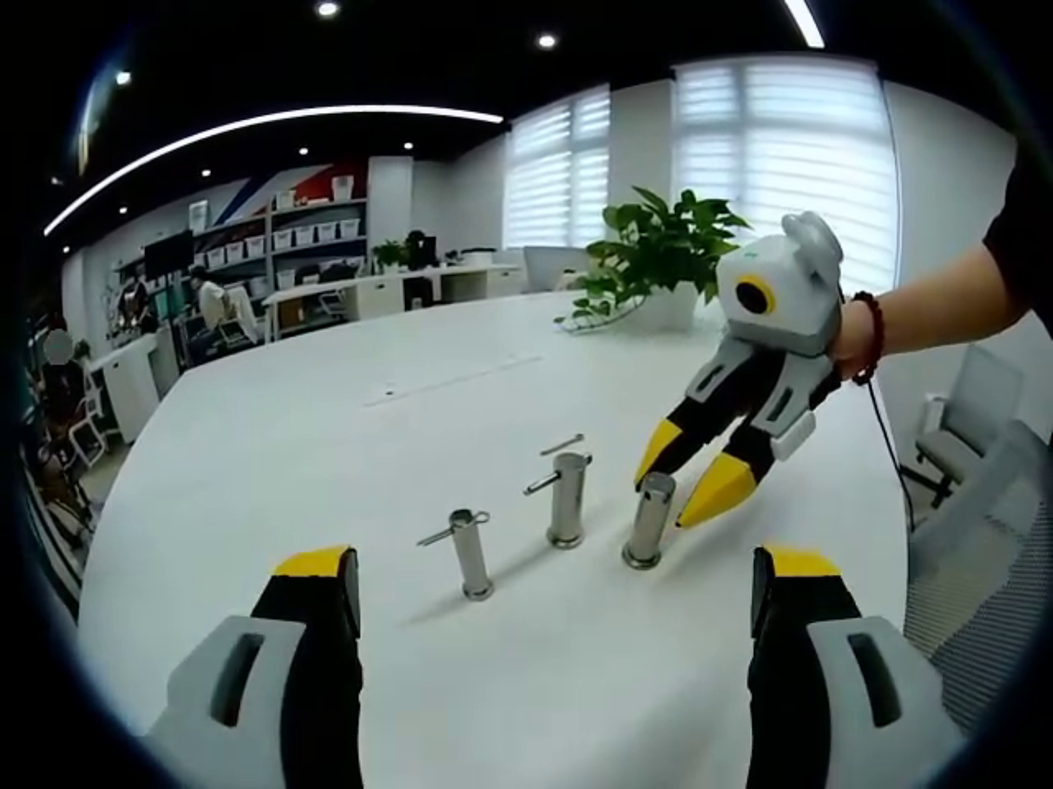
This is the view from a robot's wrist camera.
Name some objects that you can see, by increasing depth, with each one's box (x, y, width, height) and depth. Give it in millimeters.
green potted plant: [556, 187, 194, 143]; 705 mm
green potted plant: [372, 240, 36, 30]; 2930 mm
white window blind: [503, 85, 107, 163]; 3248 mm
white desk: [263, 265, 263, 77]; 3488 mm
white storage box: [295, 225, 21, 22]; 3586 mm
white storage box: [332, 176, 22, 26]; 3723 mm
white storage box: [318, 222, 19, 21]; 3787 mm

